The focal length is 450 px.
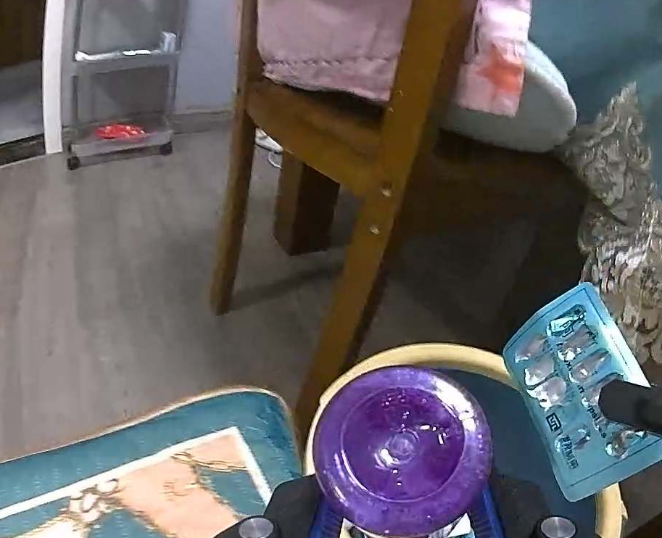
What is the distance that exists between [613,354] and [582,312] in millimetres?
26

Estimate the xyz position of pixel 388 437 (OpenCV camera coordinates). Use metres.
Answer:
(0.011, 0.034, 0.085)

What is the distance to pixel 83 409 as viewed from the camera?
56.8 cm

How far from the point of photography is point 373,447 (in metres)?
0.084

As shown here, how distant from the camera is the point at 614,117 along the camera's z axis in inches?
13.86

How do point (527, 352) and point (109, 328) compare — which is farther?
point (109, 328)

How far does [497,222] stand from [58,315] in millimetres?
739

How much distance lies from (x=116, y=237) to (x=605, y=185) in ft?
3.050

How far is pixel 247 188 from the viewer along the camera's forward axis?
2.207 feet

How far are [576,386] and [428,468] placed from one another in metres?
0.146

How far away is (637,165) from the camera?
1.128 ft

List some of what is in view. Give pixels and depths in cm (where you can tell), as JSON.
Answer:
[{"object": "purple bottle", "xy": [403, 452]}, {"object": "bin", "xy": [610, 510], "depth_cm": 26.4}]

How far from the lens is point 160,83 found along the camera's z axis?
4.328 ft

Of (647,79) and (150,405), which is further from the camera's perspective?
(150,405)

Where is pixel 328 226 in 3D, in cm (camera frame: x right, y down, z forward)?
(-0.6, -9.0, 95.0)

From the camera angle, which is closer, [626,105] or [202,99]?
[626,105]

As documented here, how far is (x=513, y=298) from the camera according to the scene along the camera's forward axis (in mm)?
685

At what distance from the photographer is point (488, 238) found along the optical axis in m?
1.192
